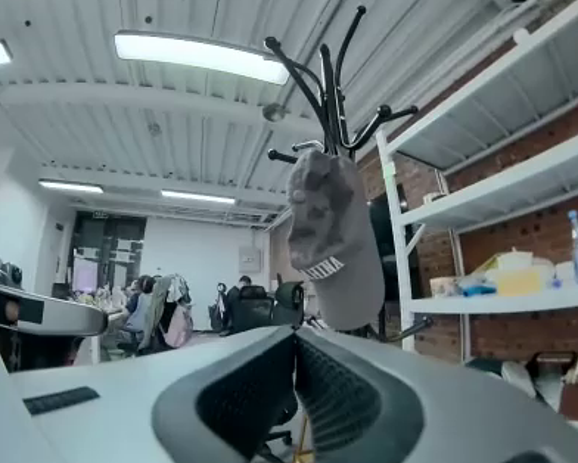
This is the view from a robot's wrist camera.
How long would a straight line from the cap at x=335, y=220 to the surface at x=258, y=218 be in m? A rough figure will do. Number only.
=> 4.4
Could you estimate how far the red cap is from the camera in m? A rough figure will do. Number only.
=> Red cap not found.
